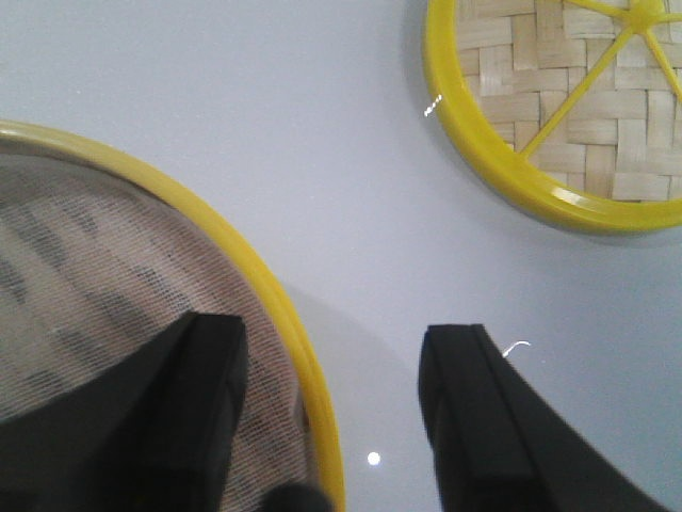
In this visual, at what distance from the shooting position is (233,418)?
97mm

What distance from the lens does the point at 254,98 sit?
0.300 metres

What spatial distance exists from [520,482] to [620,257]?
269 millimetres

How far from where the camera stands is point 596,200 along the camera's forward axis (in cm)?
28.3

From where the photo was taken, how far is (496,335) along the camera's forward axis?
0.284m

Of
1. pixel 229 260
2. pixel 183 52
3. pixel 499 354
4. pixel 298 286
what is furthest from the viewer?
pixel 183 52

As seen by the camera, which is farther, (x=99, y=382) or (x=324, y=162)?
(x=324, y=162)

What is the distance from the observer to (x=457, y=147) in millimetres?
301

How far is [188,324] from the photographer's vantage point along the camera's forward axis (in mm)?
107

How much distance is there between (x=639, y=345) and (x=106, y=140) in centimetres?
31.3

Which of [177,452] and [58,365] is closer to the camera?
[177,452]

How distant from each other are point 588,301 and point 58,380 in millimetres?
267

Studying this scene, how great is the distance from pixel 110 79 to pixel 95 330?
0.482ft

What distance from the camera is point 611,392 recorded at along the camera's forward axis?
28.3cm

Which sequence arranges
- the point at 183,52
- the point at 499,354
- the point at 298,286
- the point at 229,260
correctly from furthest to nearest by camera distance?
the point at 183,52
the point at 298,286
the point at 229,260
the point at 499,354

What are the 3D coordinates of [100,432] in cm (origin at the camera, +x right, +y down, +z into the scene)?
(-3.2, 2.7, 7.0)

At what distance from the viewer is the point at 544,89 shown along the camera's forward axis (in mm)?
287

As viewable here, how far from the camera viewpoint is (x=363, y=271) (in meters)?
0.283

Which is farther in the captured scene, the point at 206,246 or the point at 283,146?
the point at 283,146

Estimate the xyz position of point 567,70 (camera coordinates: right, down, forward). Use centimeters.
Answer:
(12.3, -8.8, 28.7)

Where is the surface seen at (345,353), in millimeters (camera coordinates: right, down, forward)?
(2, 63, 272)

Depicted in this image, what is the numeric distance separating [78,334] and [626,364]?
0.275 metres
